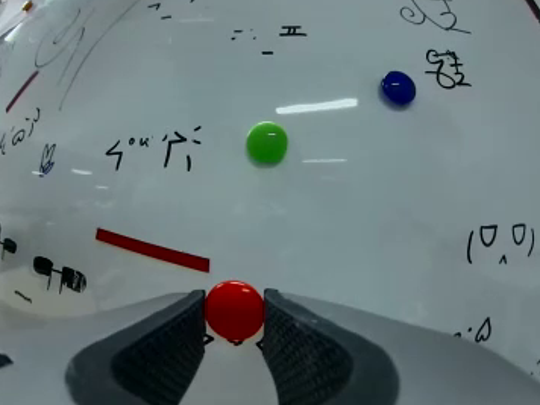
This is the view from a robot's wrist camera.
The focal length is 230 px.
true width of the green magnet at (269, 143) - 3cm
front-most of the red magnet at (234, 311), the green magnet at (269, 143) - the red magnet
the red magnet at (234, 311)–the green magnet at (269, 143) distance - 11cm
